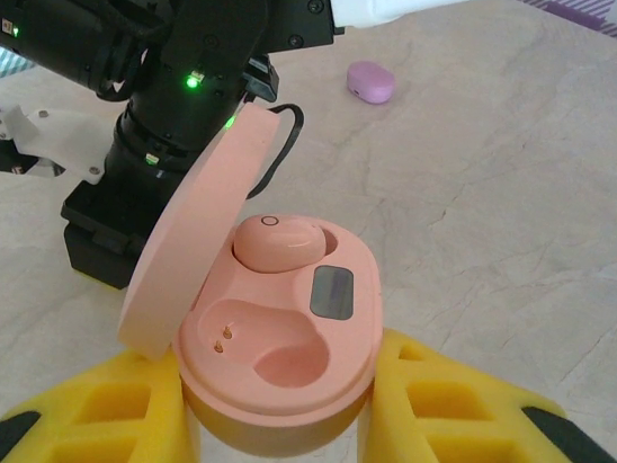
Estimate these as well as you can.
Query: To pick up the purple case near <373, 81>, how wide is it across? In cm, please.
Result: approximately 5 centimetres
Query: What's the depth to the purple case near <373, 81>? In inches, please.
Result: approximately 19 inches
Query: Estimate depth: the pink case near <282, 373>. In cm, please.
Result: approximately 8 centimetres
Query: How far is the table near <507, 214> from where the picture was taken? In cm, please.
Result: approximately 39 centimetres
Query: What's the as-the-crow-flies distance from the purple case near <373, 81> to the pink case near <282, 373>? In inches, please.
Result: approximately 18 inches
